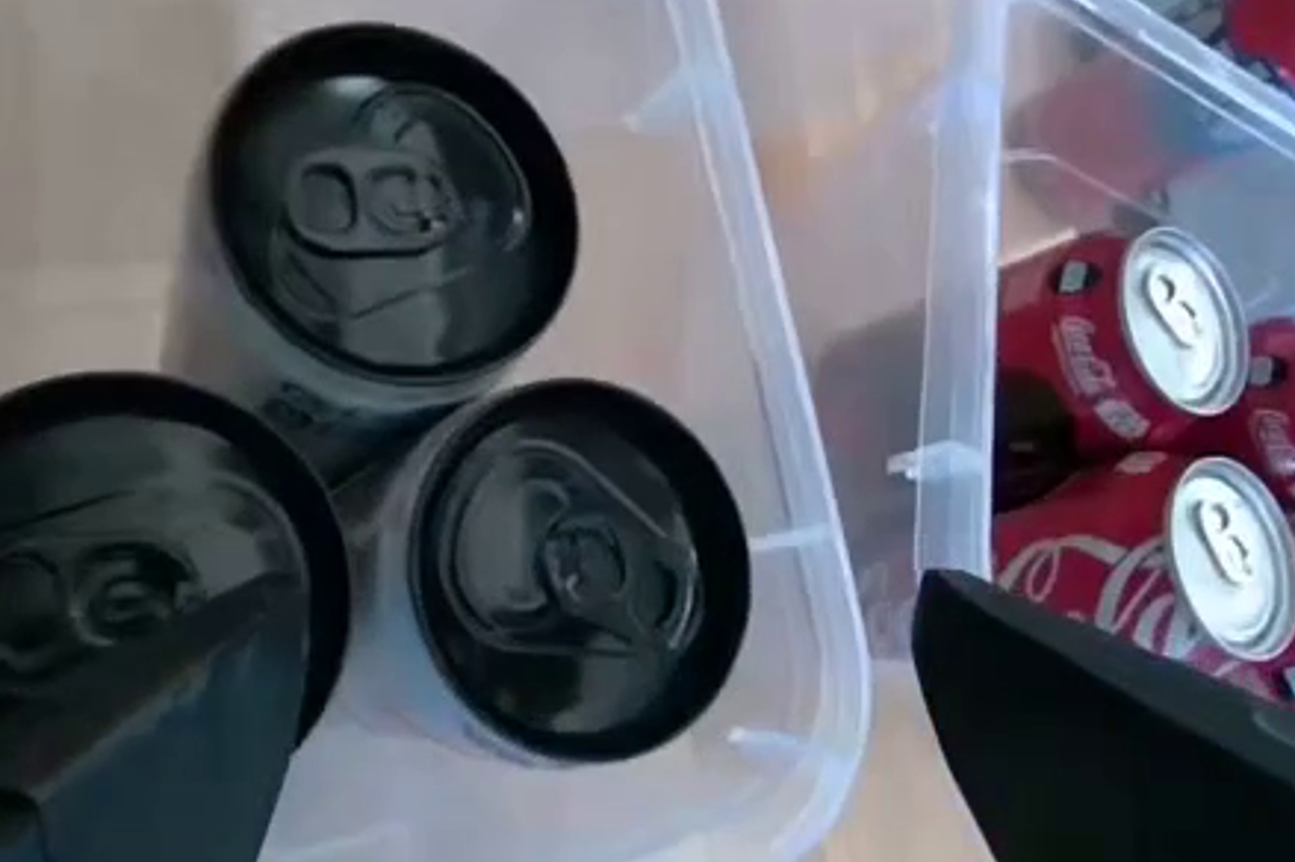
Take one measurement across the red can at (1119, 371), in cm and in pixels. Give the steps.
True size ≈ 6.0 cm
Edge pixels: (1109, 235), (1126, 450)
Apparent size = √((1126 − 1109)² + (450 − 235)²) = 216 px
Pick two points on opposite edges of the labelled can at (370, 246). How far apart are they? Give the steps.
True size ≈ 5.1 cm
Edge pixels: (213, 133), (520, 354)
Apparent size = √((520 − 213)² + (354 − 133)²) = 378 px
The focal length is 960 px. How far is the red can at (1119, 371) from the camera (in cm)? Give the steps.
Depth = focal length × true size ÷ apparent size = 960 × 6.0 ÷ 216 = 26.7 cm
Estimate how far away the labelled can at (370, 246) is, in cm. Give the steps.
Depth = focal length × true size ÷ apparent size = 960 × 5.1 ÷ 378 = 13.0 cm
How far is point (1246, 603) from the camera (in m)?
0.253
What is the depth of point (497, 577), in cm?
13.4
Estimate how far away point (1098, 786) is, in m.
0.081
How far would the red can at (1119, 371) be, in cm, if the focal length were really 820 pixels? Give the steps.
Depth = focal length × true size ÷ apparent size = 820 × 6.0 ÷ 216 = 22.8 cm
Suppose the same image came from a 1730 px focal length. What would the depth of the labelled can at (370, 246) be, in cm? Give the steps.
Depth = focal length × true size ÷ apparent size = 1730 × 5.1 ÷ 378 = 23.3 cm
